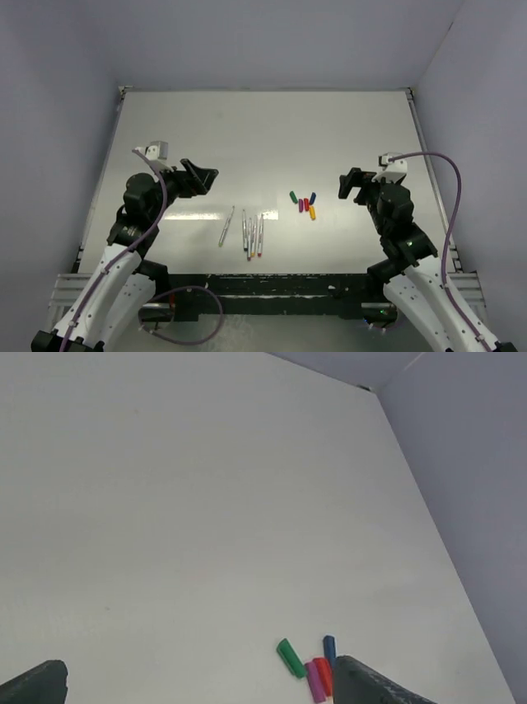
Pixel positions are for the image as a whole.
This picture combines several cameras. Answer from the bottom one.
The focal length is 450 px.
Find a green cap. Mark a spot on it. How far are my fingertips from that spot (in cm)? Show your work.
Where the fingertips would meet: pixel (197, 667), depth ≈ 14.8 cm
Green cap: pixel (291, 657), depth ≈ 45.0 cm
Forward = object depth − fingertip depth = 45.0 − 14.8 = 30.2 cm
Right of the fingertips ≈ 7.7 cm
Down from the fingertips ≈ 4.1 cm
Total distance = √(forward² + right² + down²) = √(30.2² + 7.7² + 4.1²) = 31.4 cm
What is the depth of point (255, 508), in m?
0.52
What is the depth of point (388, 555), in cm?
65.4
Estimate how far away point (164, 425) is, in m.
0.48
